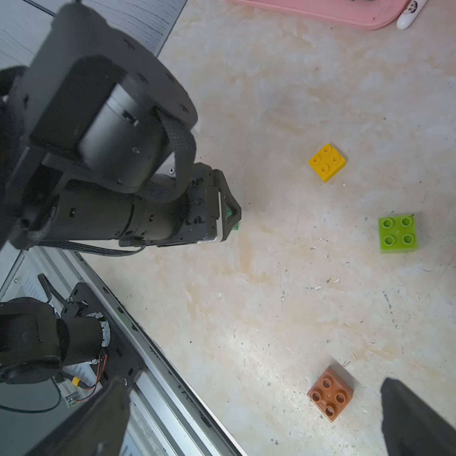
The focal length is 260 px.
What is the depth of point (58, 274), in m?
0.48
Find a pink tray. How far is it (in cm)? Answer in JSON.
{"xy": [360, 13], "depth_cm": 32.8}
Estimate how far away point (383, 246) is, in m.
0.26
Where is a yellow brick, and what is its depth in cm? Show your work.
Pixel: (329, 161)
Opposite edges: (316, 172), (338, 152)
Apparent size = √((338 − 316)² + (172 − 152)²) = 30 px
Real size ≈ 3.3 cm
Distance from the camera = focal length × real size ÷ apparent size = 260 × 3.3 ÷ 30 = 28.6 cm
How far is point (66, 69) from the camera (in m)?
0.11
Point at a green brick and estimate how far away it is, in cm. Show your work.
Pixel: (399, 240)
Opposite edges: (395, 216), (399, 252)
Apparent size = √((399 − 395)² + (252 − 216)²) = 36 px
Real size ≈ 3.3 cm
Distance from the camera = focal length × real size ÷ apparent size = 260 × 3.3 ÷ 36 = 23.8 cm
